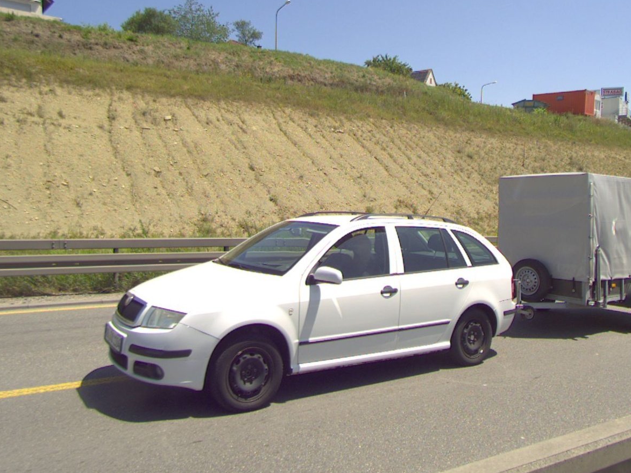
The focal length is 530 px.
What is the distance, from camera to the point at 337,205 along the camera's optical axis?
17322 millimetres

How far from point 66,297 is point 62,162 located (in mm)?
7688

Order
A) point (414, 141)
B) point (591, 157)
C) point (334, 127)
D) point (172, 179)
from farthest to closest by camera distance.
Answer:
point (591, 157), point (414, 141), point (334, 127), point (172, 179)

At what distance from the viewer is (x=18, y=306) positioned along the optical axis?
300 inches

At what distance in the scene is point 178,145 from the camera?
1713 cm

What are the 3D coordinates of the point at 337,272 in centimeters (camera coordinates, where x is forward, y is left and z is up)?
(454, -18, -30)

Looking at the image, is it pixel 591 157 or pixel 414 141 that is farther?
pixel 591 157

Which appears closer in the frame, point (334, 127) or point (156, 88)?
point (156, 88)

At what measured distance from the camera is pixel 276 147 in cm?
1916

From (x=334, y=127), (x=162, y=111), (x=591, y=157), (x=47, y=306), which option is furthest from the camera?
(x=591, y=157)

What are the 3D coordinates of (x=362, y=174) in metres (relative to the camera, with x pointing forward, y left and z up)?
(19.70, -1.74, 2.23)

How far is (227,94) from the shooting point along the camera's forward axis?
21776 millimetres

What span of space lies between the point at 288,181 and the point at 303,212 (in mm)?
1677

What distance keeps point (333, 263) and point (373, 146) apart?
59.1 feet

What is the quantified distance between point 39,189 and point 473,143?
20541 mm

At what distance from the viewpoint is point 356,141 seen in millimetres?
22401

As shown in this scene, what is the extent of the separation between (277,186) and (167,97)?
6.11m

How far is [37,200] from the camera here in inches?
513

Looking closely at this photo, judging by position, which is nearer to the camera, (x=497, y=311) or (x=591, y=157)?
(x=497, y=311)

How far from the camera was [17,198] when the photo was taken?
12.8m

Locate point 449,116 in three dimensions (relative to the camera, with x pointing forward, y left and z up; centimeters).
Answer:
(2881, -741, 637)

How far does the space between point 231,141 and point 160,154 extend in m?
2.93

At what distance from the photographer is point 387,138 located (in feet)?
77.4
